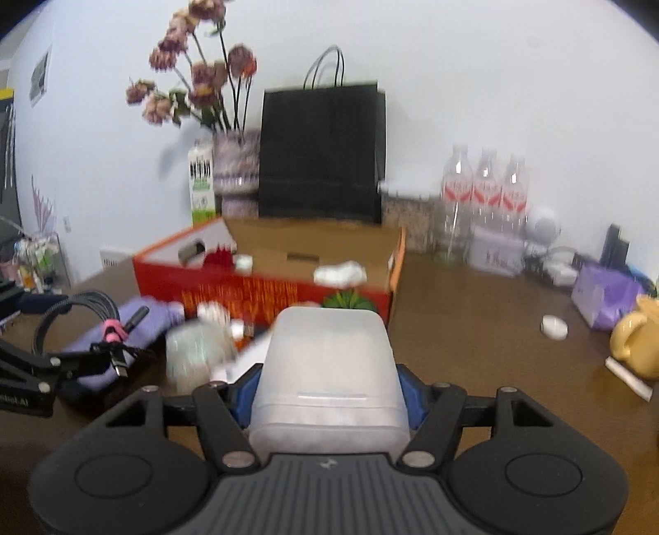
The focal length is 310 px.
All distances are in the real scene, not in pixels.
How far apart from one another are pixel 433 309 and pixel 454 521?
36.8 cm

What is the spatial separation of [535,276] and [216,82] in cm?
74.1

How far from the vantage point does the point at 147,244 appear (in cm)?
99.5

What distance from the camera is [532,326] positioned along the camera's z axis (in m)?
0.347

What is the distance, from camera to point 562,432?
0.177 feet

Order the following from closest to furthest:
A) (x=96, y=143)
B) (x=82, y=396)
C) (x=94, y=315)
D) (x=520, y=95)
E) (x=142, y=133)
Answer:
(x=82, y=396)
(x=94, y=315)
(x=520, y=95)
(x=142, y=133)
(x=96, y=143)

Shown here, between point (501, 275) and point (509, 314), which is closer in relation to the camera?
point (509, 314)

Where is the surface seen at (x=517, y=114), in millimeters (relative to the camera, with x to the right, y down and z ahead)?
(398, -389, 473)

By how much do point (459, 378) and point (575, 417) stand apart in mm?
132

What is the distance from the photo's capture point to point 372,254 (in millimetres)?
494

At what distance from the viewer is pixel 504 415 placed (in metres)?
0.070

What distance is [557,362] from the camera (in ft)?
0.914

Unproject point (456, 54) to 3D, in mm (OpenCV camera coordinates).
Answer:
(269, -519, 457)

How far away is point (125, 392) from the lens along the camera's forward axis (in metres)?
0.229

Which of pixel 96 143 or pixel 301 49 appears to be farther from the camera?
pixel 96 143

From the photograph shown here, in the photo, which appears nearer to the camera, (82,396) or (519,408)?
(519,408)

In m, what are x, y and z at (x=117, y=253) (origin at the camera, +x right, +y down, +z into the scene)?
(-0.922, -0.192, 1.084)

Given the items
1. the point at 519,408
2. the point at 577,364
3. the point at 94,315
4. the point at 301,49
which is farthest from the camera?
the point at 301,49

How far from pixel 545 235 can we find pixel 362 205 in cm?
39.0

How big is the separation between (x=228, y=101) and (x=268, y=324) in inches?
23.04

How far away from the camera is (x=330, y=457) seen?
0.189 feet

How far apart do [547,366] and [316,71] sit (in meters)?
0.724

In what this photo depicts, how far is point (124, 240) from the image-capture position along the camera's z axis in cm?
103.9
